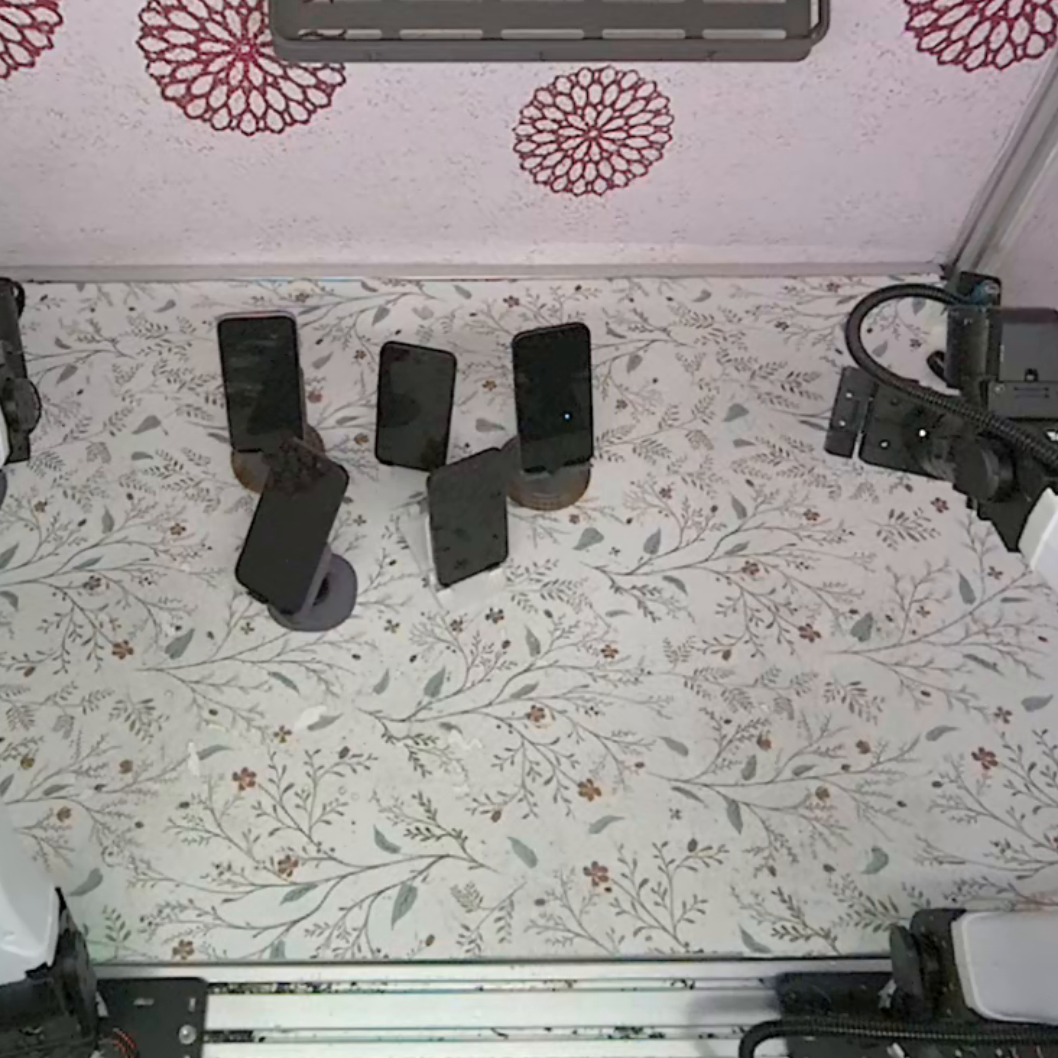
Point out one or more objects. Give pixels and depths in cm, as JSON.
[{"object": "grey round stand front", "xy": [333, 591], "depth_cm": 98.4}]
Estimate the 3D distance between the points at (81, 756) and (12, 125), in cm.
63.9
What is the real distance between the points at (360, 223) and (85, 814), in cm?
67.6
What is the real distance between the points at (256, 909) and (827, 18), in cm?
86.2
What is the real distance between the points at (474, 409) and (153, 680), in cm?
41.4
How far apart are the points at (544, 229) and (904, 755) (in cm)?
65.6
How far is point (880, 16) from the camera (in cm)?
104.4
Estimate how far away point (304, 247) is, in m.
1.26
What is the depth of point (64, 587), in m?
0.99
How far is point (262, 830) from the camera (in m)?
0.85
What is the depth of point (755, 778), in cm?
87.8
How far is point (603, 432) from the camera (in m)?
1.10
